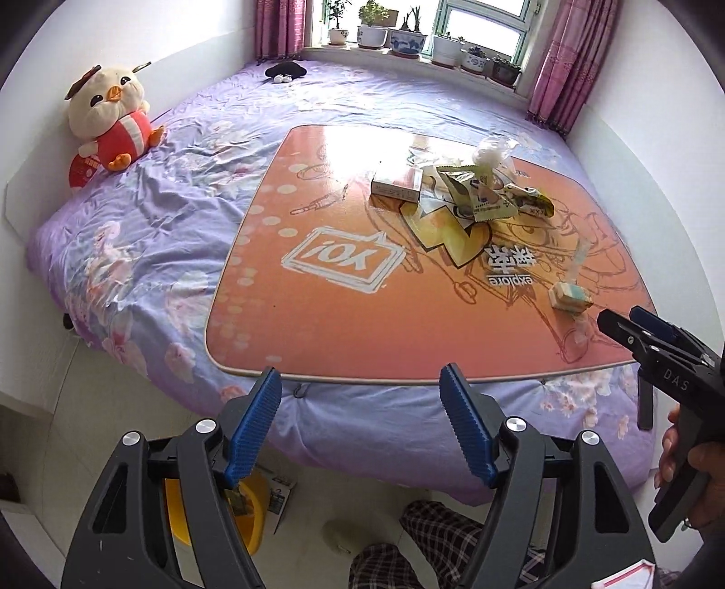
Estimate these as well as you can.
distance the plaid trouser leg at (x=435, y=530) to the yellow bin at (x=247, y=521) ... 46 cm
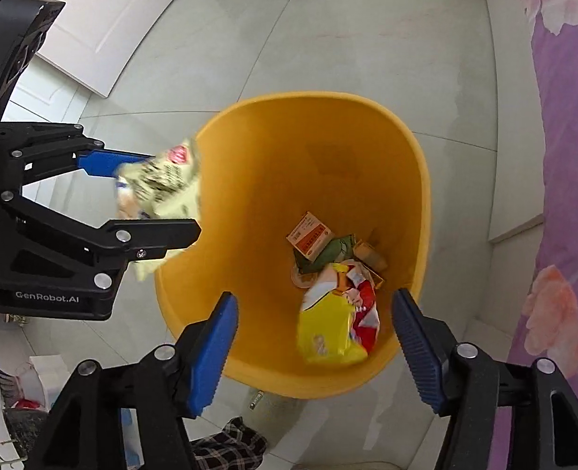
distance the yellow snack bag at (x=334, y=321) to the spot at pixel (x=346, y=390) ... 5 cm
